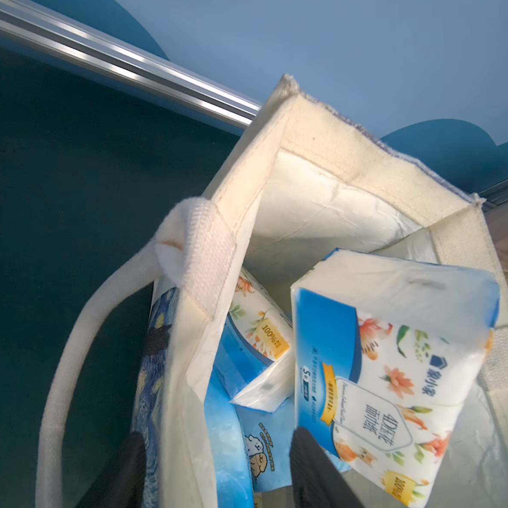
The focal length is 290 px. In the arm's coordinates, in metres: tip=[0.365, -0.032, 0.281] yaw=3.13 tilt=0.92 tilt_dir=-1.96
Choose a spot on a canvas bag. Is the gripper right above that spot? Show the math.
Canvas bag: pixel (308, 190)
Going straight down, the gripper lands at: (114, 399)
Offset right in the image: about 0.073 m
Offset up in the image: about 0.120 m
Image right, in the arm's axes = (cos(yaw), sin(yaw)) = (cos(3.13), sin(3.13)) = (-1.000, 0.012)
Image up, in the arm's axes = (-sin(yaw), cos(yaw)) = (-0.012, -1.000)
Move = offset right * image right + offset up * image up = 0.073 * (-1.000, 0.012) + 0.120 * (-0.012, -1.000) = (-0.074, -0.119) m
Target = tip + move = (0.365, -0.032) + (-0.074, -0.119) = (0.291, -0.151) m
Distance to move = sqrt((-0.074)^2 + (-0.119)^2) = 0.140 m
Lined up (within 0.02 m)? 0.140 >= 0.02, so no
